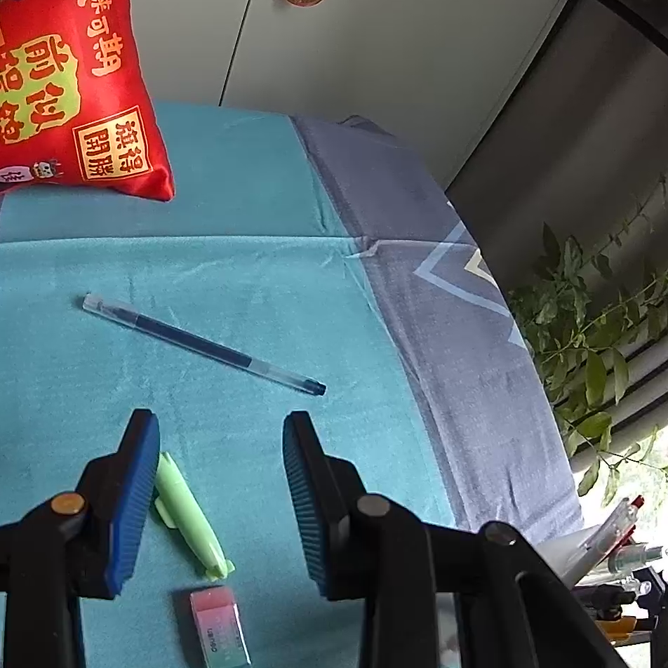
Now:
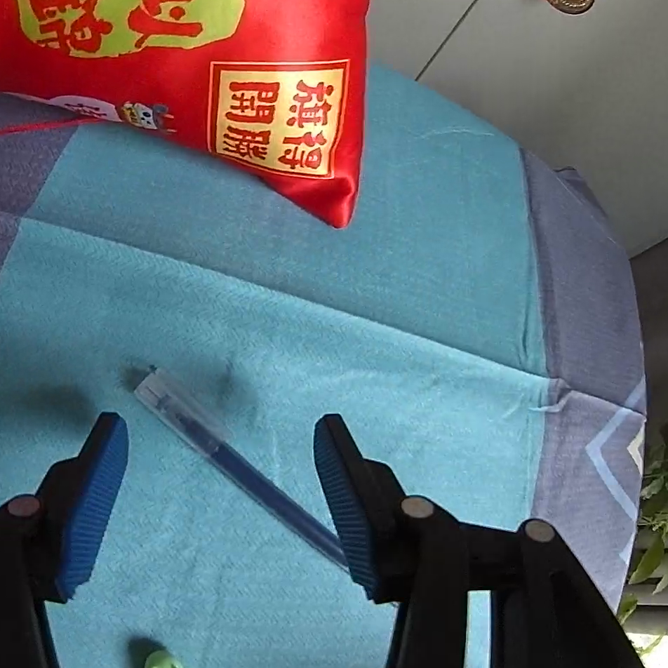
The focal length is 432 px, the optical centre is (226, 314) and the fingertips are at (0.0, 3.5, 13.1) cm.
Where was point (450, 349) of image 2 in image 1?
[262, 237]
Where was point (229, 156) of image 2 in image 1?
[94, 178]
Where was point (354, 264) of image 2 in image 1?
[185, 213]
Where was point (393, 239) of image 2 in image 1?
[209, 194]
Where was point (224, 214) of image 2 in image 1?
[102, 211]
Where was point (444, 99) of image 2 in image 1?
[228, 108]
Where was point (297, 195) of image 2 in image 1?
[140, 189]
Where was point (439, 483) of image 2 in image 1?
[290, 312]
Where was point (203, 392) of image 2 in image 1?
[120, 297]
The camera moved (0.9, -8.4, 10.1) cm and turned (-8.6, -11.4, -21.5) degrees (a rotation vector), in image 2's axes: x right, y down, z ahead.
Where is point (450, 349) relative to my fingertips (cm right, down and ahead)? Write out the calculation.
Match in image 1: (262, 237)
Lens distortion: large, but it mostly cancels out here
Without the rotation = (262, 237) rotated by (8.6, 11.4, 21.5) degrees = (393, 201)
Shift in y = 201 - 349 = -148 px
Pixels from centre = 201 - 314 = -113 px
Depth = (focal length * move down - pixels from centre * move ahead) / shift = (432 * (-8.4) - (-113) * 10.1) / (-148) = (-3628.8 - (-1141.3)) / (-148) = -2487.5 / (-148) = 16.8 cm
Right of the camera: about 9.7 cm
Down from the camera: about 1.5 cm
Offset = (right, down, depth) - fingertips = (9.7, 1.5, 16.8) - (0.0, 3.5, 13.1) = (9.7, -2.0, 3.7) cm
If I closed now, would that point be between the fingertips? no
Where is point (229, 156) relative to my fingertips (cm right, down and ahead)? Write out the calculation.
Match in image 1: (94, 178)
Lens distortion: too large to triangulate
Estimated depth: about 14.7 cm
Right of the camera: about 0.1 cm
Down from the camera: about -5.6 cm
Offset = (right, down, depth) - fingertips = (0.1, -5.6, 14.7) - (0.0, 3.5, 13.1) = (0.1, -9.1, 1.6) cm
If I closed now, would that point be between the fingertips? no
